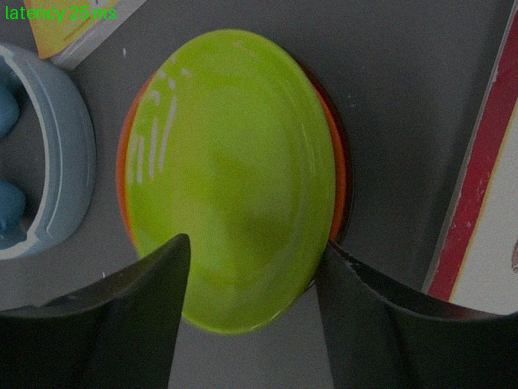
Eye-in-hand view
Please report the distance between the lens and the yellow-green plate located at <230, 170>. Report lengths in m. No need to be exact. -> 0.17
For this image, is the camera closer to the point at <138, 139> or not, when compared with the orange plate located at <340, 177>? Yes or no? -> No.
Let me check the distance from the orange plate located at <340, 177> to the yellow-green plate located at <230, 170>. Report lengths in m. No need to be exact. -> 0.06
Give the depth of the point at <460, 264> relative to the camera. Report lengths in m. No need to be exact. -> 0.13
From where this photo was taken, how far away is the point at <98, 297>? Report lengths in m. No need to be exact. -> 0.08
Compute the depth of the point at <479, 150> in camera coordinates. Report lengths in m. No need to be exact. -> 0.12
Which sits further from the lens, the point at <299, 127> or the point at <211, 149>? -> point at <211, 149>
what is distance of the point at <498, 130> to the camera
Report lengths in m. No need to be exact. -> 0.12
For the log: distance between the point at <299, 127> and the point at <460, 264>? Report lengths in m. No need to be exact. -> 0.09
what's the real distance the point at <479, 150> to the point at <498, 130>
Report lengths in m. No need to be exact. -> 0.01
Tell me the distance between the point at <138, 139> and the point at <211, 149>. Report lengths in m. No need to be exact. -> 0.05
